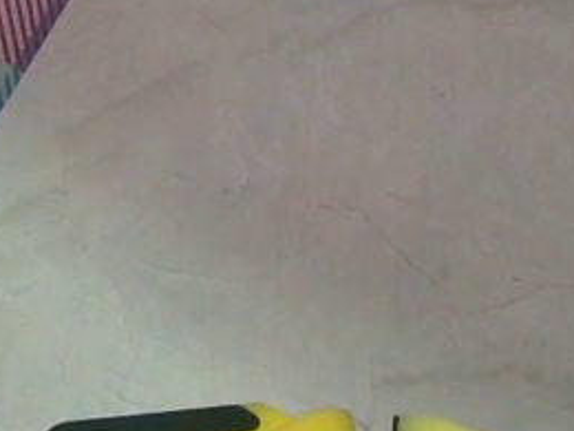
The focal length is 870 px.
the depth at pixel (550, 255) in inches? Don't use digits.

fourteen inches

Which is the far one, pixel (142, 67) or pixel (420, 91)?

pixel (142, 67)

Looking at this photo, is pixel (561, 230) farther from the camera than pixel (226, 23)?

no

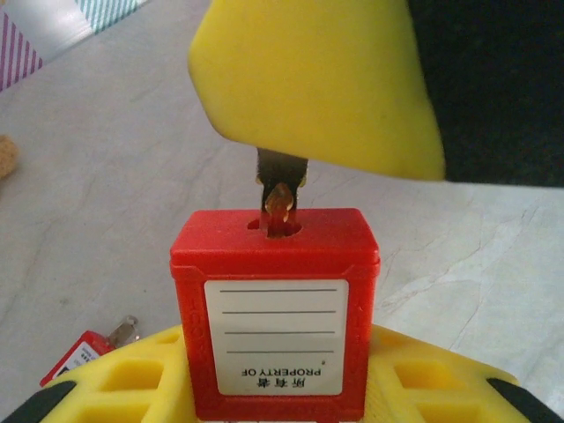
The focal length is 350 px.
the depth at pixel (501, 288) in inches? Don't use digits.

ten inches

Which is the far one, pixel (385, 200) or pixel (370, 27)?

pixel (385, 200)

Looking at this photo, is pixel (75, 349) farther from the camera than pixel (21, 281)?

no

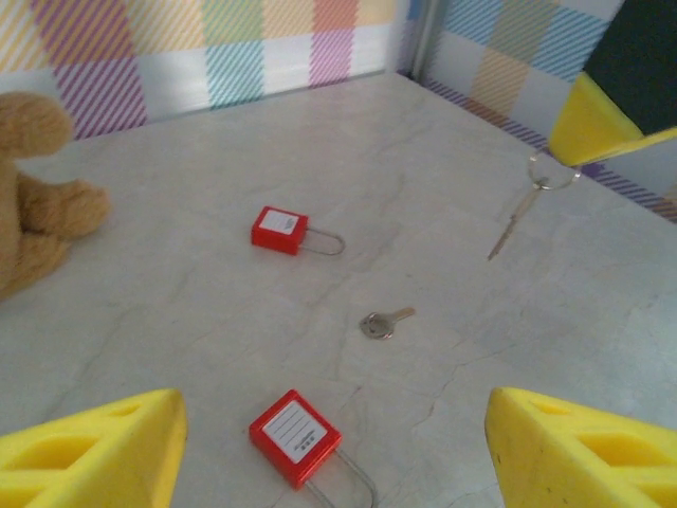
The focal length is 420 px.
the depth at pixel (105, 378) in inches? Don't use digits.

eleven inches

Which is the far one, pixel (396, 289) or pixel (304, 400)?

pixel (396, 289)

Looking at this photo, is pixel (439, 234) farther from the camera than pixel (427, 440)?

yes

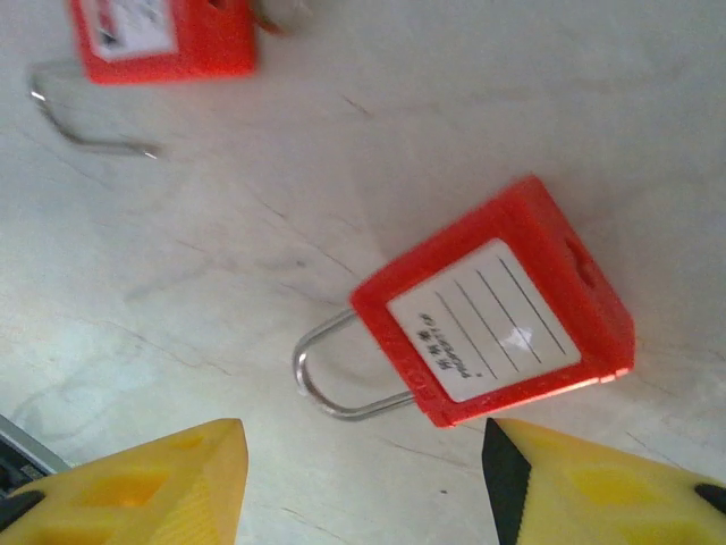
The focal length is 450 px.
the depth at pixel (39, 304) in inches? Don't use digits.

nine inches

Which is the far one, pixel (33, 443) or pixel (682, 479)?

pixel (33, 443)

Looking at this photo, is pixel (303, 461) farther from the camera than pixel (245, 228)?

yes

